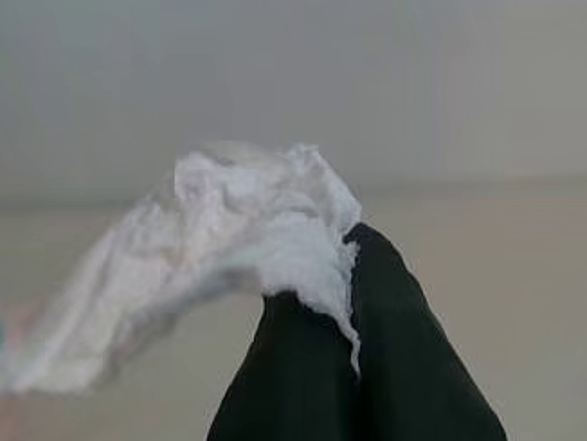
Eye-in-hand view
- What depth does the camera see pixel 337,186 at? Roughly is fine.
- 12 centimetres.
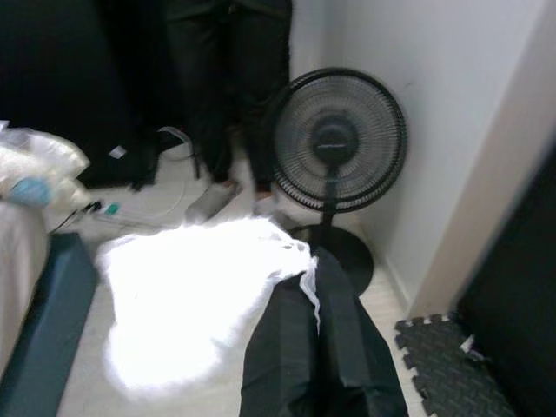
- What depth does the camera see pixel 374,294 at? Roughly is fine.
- 104 centimetres.
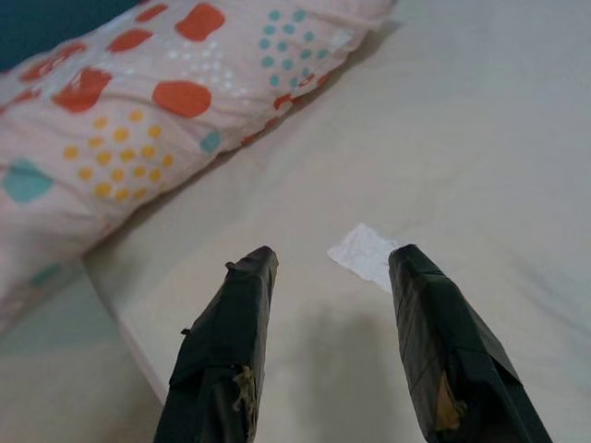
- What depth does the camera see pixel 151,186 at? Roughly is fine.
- 43 centimetres.
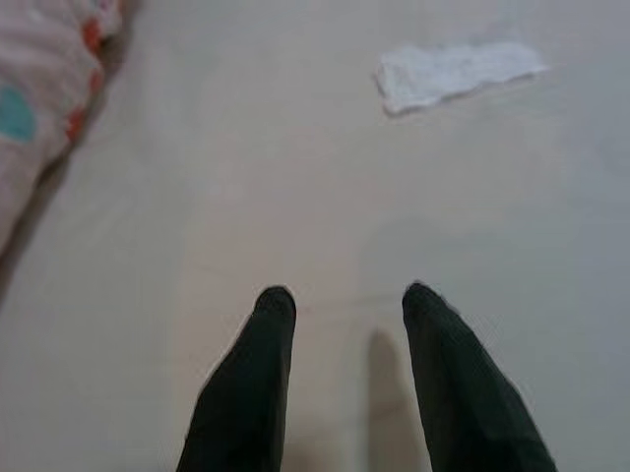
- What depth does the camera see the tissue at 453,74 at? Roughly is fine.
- 23 centimetres.
